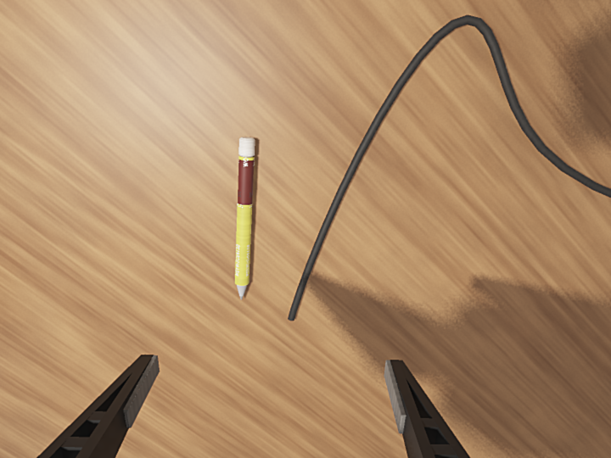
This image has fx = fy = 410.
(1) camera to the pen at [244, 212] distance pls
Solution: About 24.1 centimeters.
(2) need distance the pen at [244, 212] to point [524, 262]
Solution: About 18.2 centimeters.
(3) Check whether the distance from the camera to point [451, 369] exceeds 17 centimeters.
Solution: Yes.
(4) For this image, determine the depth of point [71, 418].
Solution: About 30.5 centimeters.
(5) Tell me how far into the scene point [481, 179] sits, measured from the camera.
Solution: About 24.4 centimeters.
